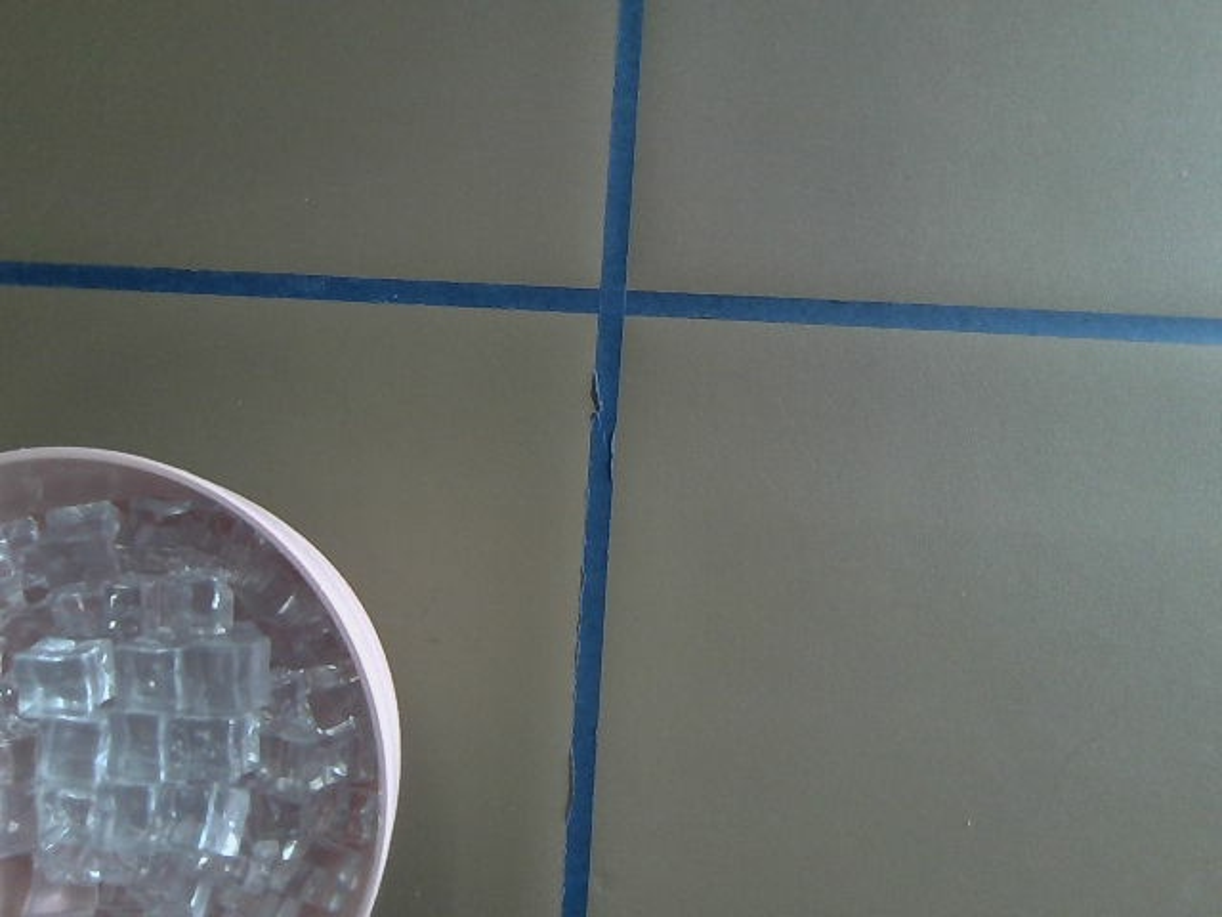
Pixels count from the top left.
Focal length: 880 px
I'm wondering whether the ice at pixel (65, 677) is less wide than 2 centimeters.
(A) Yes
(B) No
(B) No
